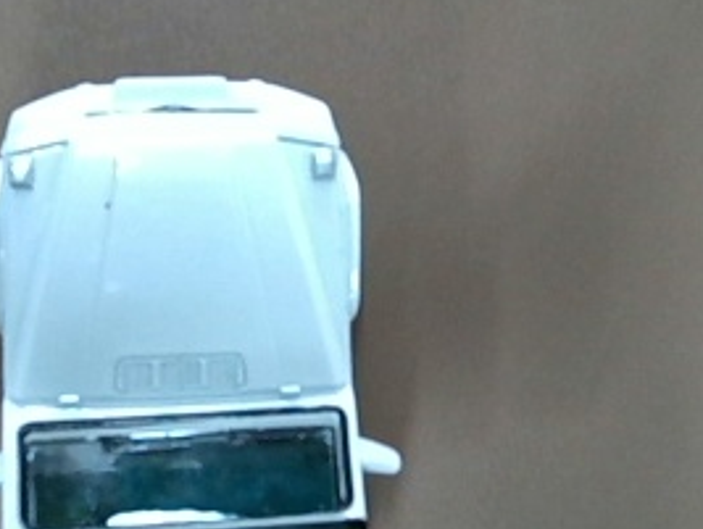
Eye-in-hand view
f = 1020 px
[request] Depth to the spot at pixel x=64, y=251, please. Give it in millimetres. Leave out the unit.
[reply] 118
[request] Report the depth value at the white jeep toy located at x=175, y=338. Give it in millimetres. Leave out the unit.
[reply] 121
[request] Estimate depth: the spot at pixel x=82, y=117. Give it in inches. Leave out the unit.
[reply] 4.7
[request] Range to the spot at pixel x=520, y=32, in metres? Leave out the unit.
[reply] 0.157
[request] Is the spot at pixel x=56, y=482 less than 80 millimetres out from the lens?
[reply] no
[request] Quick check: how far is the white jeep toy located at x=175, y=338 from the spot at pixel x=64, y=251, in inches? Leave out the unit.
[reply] 0.7
